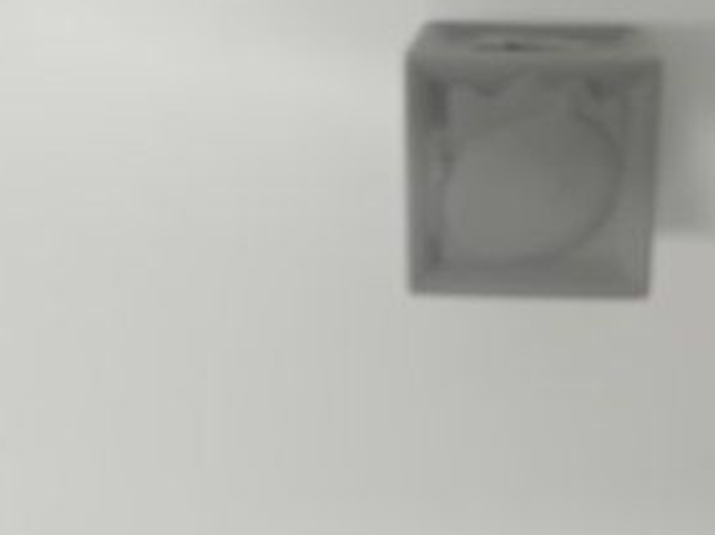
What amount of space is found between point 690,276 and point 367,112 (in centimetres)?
9.3

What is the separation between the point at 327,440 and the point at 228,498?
0.033 metres

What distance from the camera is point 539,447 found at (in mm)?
342

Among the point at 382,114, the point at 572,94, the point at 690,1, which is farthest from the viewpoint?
the point at 382,114

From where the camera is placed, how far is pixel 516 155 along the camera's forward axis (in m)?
0.268

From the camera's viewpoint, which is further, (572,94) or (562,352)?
(562,352)

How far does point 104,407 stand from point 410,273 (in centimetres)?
11.8

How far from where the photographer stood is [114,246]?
0.343m

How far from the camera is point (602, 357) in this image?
0.332m

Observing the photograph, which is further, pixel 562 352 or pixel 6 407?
pixel 6 407

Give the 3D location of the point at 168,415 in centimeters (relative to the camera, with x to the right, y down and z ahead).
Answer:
(-5.0, 4.0, 35.5)

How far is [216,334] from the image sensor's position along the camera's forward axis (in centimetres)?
34.6

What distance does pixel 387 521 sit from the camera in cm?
35.5

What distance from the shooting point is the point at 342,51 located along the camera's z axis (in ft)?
1.046

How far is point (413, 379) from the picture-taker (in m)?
0.342

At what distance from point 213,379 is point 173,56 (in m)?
0.086

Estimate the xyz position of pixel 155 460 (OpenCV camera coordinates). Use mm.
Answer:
(-54, 53, 360)

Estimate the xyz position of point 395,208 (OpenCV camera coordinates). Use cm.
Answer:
(1.0, -1.5, 32.9)

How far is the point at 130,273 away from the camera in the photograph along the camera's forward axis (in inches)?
13.58

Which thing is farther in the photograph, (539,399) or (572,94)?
(539,399)

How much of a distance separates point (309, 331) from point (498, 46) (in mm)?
97

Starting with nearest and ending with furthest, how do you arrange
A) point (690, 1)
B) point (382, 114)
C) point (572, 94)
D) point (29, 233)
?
point (572, 94) → point (690, 1) → point (382, 114) → point (29, 233)
